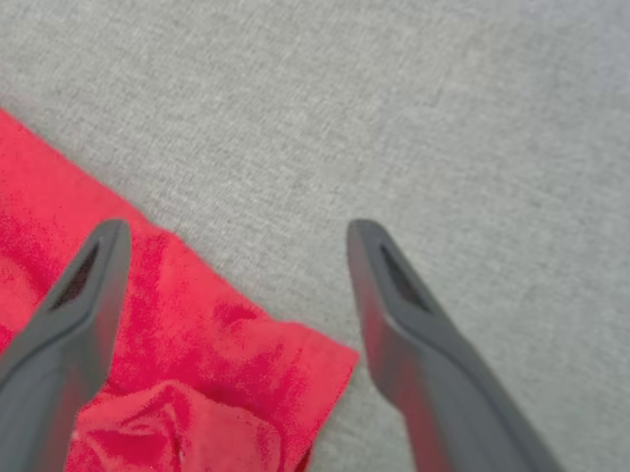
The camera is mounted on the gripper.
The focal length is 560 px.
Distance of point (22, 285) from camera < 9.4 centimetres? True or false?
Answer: false
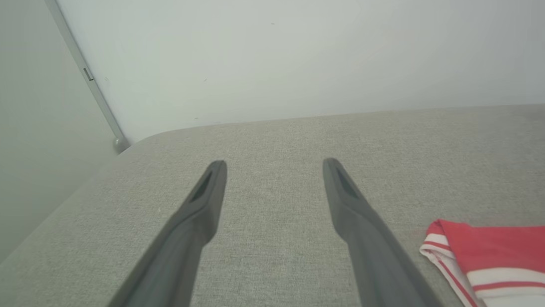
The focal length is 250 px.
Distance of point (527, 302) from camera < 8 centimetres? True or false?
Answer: false
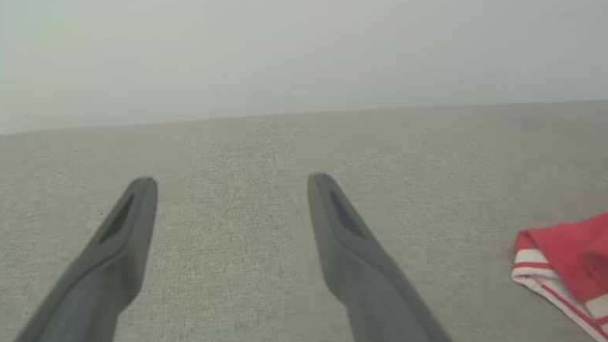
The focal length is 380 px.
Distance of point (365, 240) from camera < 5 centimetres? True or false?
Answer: false
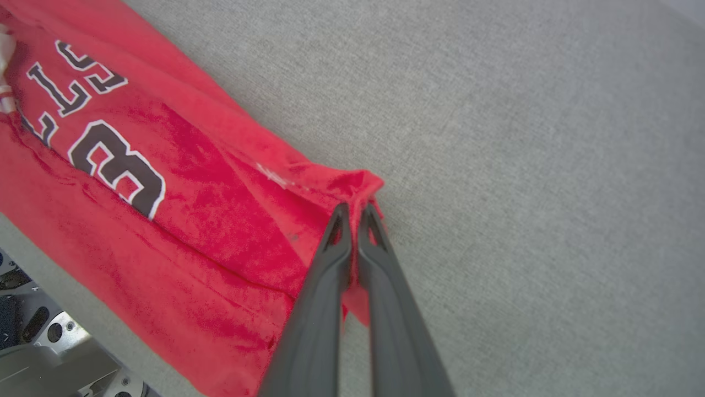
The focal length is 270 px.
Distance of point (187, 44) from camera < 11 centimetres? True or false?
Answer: false
